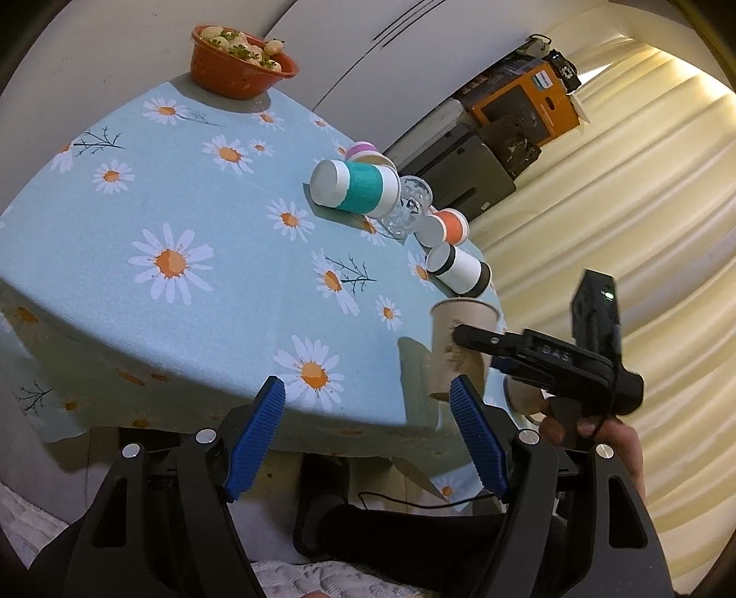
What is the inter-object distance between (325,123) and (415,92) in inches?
46.86

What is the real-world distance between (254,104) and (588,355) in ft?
1.623

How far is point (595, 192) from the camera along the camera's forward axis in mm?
880

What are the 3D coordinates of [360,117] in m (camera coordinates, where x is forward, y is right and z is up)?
(1.354, -0.050, 1.082)

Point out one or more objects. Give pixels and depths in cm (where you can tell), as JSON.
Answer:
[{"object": "black-and-white cup", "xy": [460, 276], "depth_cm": 41.8}, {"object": "orange cup", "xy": [444, 228], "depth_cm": 43.4}, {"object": "daisy tablecloth", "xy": [175, 239], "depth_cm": 16.8}, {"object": "pink cup", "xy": [364, 152], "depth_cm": 33.7}, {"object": "teal-banded cup", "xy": [354, 189], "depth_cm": 29.2}, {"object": "clear glass", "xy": [412, 207]}]

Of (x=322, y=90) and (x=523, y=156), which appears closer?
(x=523, y=156)

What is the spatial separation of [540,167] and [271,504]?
168.9 centimetres

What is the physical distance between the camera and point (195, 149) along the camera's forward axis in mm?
212

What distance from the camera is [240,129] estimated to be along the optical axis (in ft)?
0.895

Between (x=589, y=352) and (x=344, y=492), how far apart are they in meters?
0.568

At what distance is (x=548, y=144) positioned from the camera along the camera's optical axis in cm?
113.5

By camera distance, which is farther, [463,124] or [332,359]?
[463,124]

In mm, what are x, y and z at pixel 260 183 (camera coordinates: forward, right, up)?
(258, -112, 128)

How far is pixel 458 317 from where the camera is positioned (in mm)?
244

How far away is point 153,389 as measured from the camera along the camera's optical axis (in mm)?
154

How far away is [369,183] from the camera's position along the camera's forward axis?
30.0 centimetres

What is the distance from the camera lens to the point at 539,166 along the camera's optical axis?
1.132 metres

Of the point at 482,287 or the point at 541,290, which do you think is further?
the point at 541,290
